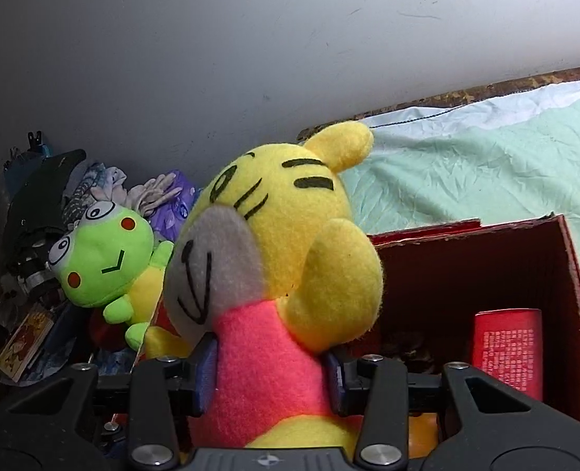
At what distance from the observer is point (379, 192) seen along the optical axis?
0.465m

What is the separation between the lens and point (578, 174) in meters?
0.336

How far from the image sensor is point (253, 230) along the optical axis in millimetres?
124

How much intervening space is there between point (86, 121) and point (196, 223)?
30.05 inches

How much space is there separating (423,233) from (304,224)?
0.132 m

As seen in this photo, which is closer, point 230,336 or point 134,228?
point 230,336

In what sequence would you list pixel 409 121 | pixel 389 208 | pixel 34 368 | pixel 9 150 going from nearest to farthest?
pixel 389 208
pixel 409 121
pixel 34 368
pixel 9 150

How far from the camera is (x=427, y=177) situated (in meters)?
0.443

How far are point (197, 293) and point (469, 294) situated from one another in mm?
188

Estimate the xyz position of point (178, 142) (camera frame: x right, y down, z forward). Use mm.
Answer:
(-222, -188, 748)

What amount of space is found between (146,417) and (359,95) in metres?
0.608

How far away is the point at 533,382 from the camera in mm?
175

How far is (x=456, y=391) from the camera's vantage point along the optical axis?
0.248 feet

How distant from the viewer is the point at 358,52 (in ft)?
1.783

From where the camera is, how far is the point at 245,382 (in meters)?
0.112

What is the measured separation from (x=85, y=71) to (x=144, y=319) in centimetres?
51.6

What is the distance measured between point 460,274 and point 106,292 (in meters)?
0.391

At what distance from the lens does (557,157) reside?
0.365 meters

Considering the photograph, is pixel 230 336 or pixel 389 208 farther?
pixel 389 208

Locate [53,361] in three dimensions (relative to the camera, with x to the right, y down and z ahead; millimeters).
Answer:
(-404, 216, 558)

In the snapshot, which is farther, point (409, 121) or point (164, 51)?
point (164, 51)

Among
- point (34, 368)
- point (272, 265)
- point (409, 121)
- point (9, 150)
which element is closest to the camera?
point (272, 265)

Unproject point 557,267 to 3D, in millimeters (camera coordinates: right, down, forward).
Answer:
(160, 18, 193)
